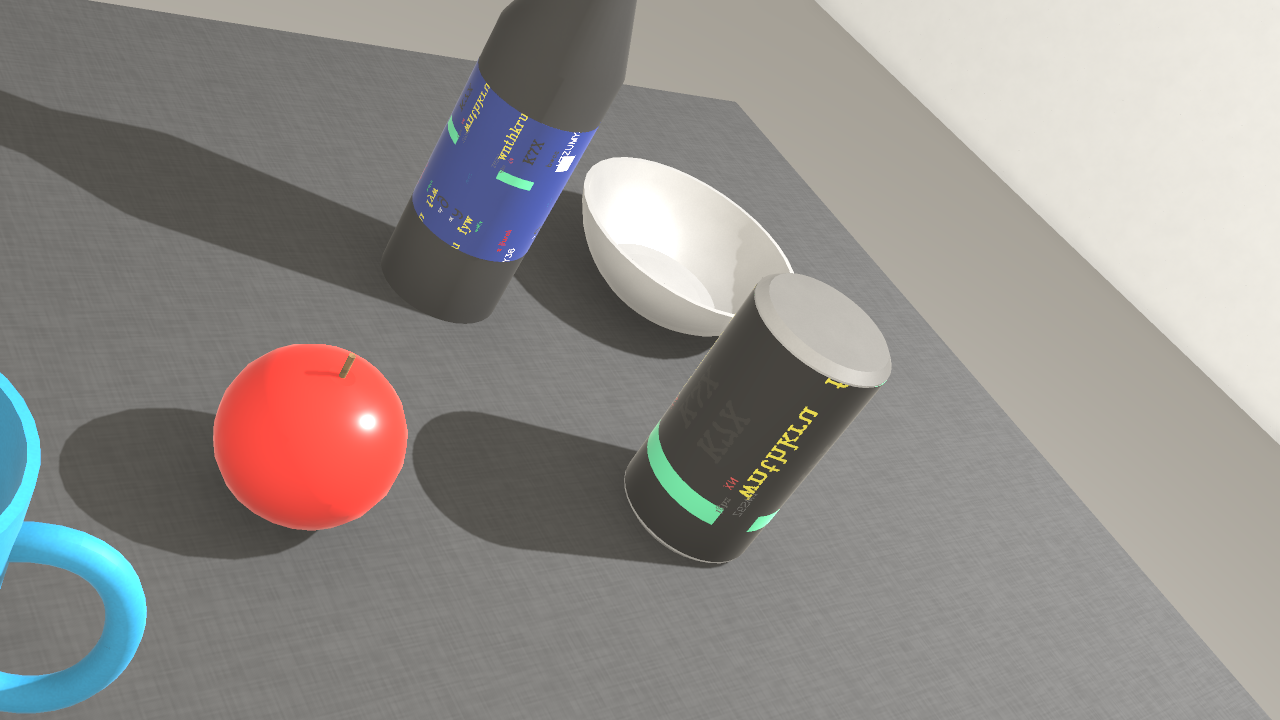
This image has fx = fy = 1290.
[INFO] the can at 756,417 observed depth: 519 mm.
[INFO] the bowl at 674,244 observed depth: 753 mm.
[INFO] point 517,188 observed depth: 564 mm.
